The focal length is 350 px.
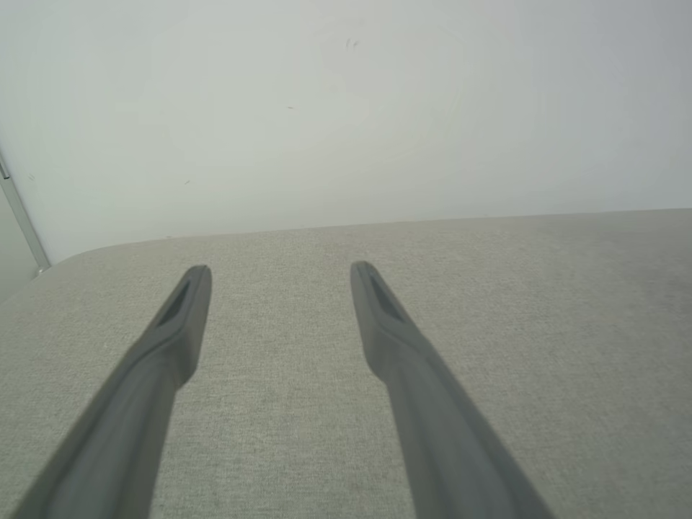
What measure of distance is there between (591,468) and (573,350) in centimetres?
9.6

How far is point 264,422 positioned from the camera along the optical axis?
0.235 metres

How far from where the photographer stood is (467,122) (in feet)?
2.161

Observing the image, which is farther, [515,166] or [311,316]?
[515,166]

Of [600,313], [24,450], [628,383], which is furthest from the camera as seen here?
[600,313]

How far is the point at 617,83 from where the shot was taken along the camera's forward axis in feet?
2.150

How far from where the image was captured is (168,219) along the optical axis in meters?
0.683

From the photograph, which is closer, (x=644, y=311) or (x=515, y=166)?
(x=644, y=311)

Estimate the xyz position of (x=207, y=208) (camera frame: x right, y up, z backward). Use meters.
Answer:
(-0.280, 0.103, -0.681)

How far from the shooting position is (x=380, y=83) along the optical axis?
0.610 metres

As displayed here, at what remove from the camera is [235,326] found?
313 millimetres

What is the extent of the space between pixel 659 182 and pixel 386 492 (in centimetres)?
86.5

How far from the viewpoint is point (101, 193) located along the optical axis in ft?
2.107

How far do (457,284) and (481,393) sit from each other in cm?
13.2

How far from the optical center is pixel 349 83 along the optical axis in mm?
604

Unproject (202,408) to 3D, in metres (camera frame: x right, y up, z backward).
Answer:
(-0.101, -0.106, -0.241)

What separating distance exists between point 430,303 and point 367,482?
17.6 centimetres

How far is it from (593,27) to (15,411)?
913 mm

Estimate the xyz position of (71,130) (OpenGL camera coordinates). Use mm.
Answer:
(-508, 240, -580)

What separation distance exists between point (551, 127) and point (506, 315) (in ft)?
1.681

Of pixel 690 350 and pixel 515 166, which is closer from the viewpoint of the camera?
pixel 690 350

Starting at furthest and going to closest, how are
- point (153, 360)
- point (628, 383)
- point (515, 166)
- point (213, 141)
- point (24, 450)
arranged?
point (515, 166) > point (213, 141) > point (628, 383) > point (24, 450) > point (153, 360)

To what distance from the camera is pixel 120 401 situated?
0.061m
